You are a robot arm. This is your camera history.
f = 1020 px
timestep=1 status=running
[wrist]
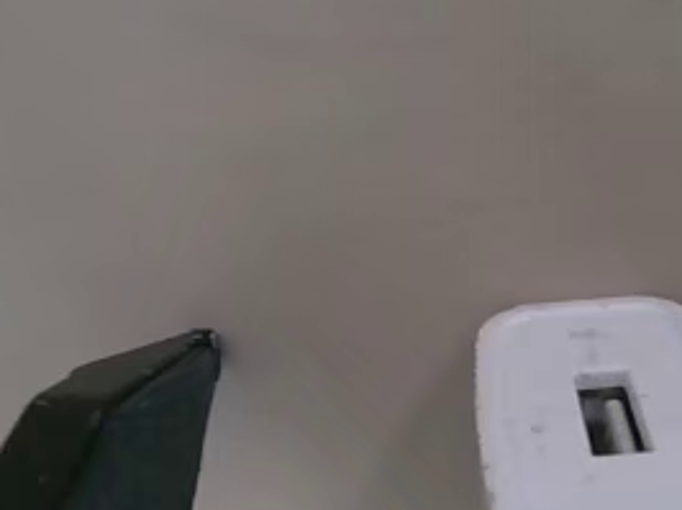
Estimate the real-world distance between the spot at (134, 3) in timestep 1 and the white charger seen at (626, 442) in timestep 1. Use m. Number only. 0.055
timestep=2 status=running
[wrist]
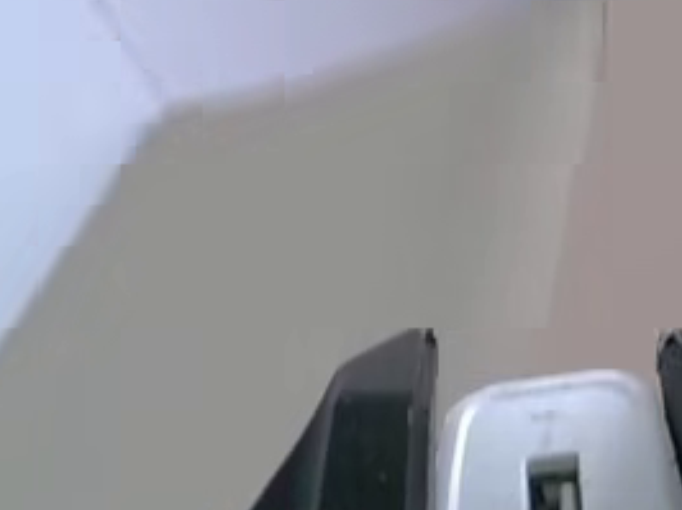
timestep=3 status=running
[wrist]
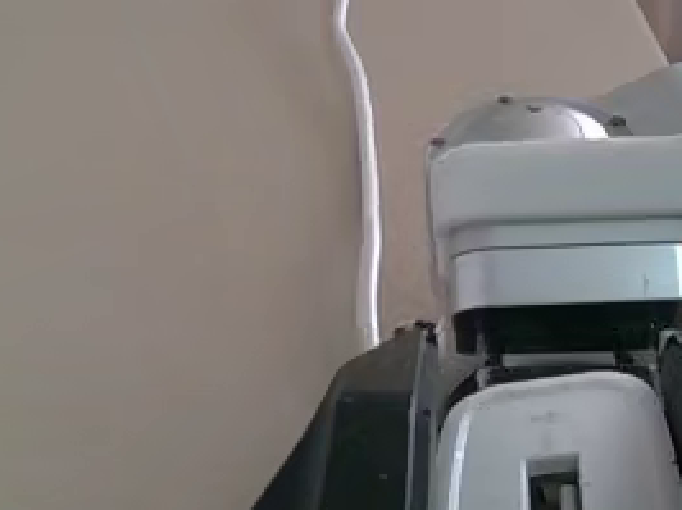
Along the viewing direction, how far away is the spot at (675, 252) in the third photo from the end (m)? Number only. 0.094
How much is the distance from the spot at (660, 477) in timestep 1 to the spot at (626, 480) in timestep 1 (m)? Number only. 0.003
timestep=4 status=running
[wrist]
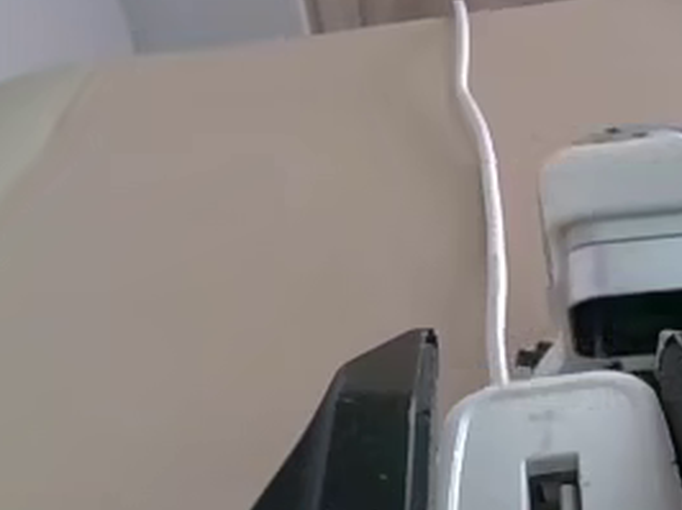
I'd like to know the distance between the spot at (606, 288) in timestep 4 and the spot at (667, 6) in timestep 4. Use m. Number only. 0.502
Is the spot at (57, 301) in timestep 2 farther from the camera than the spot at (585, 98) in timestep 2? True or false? True
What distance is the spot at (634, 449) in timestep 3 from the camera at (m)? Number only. 0.081
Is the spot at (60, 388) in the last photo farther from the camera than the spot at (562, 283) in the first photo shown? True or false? True
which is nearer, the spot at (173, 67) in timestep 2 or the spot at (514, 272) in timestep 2 spot at (514, 272) in timestep 2
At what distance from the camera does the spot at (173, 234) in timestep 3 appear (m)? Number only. 0.375
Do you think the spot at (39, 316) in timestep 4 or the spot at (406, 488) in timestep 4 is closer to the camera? spot at (406, 488) in timestep 4
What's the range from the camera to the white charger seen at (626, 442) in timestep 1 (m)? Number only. 0.083
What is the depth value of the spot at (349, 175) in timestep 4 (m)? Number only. 0.479
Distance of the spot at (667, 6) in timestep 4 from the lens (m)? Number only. 0.606
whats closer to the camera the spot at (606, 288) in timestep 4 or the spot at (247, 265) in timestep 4 spot at (606, 288) in timestep 4
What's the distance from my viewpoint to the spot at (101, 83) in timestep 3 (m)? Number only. 0.493
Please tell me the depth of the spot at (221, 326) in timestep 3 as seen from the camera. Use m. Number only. 0.327
